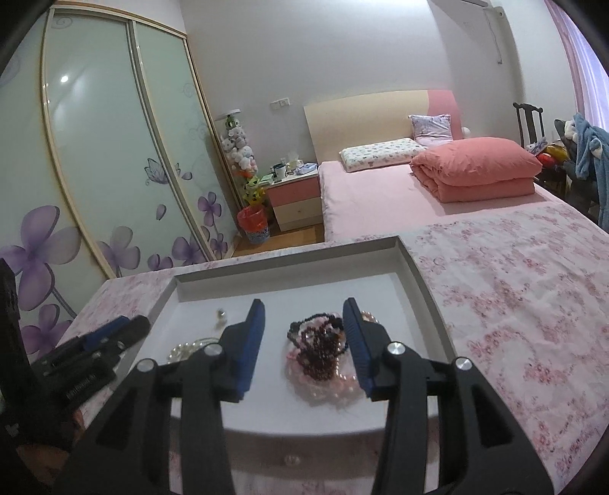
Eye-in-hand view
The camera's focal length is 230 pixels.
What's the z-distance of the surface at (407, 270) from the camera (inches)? Maybe 9.3 in.
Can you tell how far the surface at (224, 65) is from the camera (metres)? 1.604 m.
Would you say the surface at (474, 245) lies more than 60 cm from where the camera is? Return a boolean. false
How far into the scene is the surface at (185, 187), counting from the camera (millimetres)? About 1473 mm.
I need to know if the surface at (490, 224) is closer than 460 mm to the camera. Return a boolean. true
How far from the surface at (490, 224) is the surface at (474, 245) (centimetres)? Around 7.5 cm.
